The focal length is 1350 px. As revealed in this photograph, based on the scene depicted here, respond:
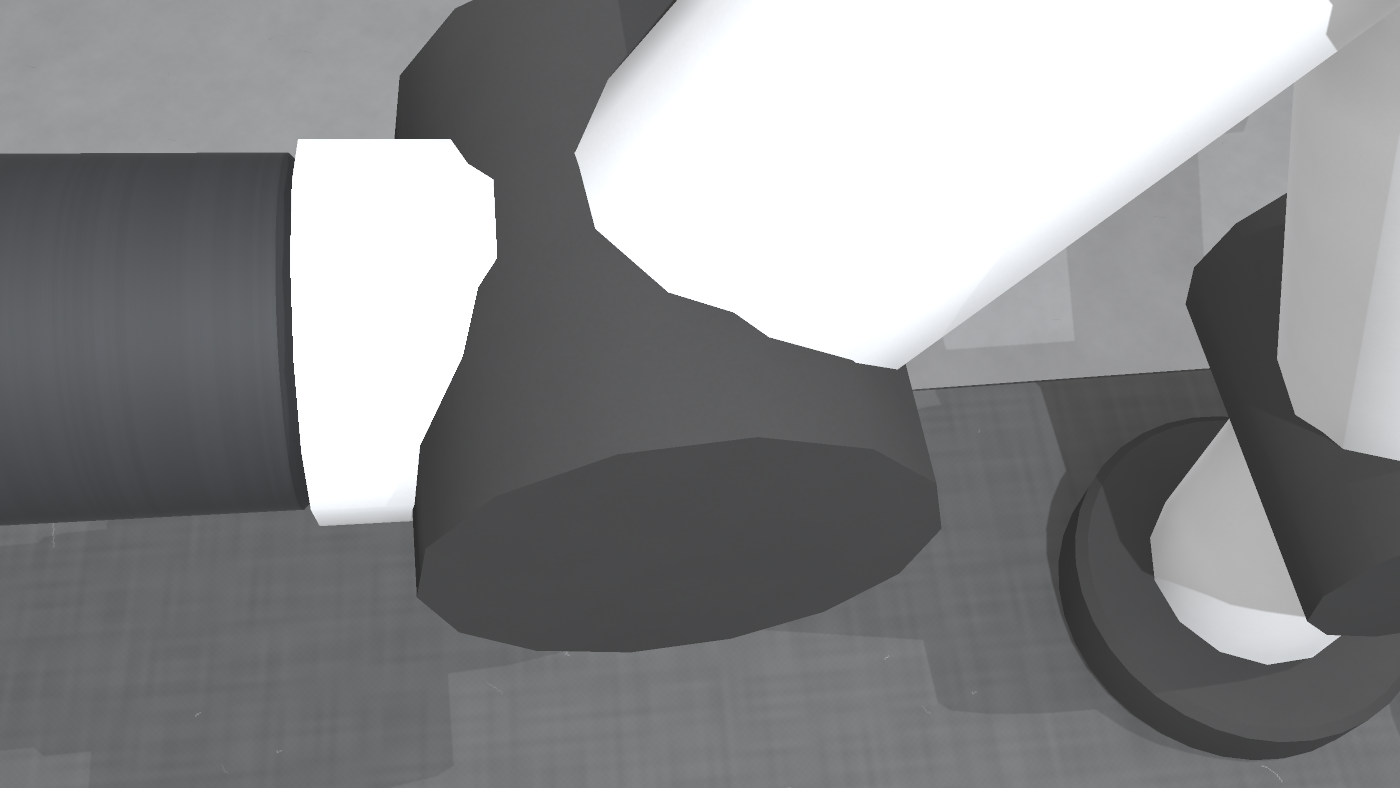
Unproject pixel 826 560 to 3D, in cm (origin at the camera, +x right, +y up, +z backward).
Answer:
(2.6, -3.4, -27.6)

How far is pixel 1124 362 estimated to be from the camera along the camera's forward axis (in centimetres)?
152.2

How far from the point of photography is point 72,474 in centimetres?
24.6

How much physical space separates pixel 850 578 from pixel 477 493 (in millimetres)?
93

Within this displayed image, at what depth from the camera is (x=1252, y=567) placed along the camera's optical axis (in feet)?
1.504

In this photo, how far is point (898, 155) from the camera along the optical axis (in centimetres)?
20.6

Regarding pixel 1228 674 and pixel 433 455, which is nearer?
pixel 433 455

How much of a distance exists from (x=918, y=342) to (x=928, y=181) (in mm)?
46

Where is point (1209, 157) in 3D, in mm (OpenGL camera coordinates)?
(631, 293, -1667)

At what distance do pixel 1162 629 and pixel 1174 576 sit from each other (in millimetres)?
22

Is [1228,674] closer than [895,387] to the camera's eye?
No

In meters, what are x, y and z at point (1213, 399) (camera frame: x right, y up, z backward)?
(0.230, -0.002, -0.603)

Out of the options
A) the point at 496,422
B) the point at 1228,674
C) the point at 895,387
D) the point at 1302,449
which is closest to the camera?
the point at 496,422

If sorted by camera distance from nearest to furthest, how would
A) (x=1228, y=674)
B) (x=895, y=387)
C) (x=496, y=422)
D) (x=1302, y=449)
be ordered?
(x=496, y=422), (x=895, y=387), (x=1302, y=449), (x=1228, y=674)

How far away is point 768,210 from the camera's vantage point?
219 mm

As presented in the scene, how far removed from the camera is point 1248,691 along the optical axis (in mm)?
503

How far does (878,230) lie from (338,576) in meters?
0.399

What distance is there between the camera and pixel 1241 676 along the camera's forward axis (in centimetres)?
50.5

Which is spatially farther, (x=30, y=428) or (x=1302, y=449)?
(x=1302, y=449)

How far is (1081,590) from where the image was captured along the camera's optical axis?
0.525 m

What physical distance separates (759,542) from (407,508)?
0.230ft

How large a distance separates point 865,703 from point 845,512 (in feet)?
0.980

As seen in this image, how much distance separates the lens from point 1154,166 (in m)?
0.211
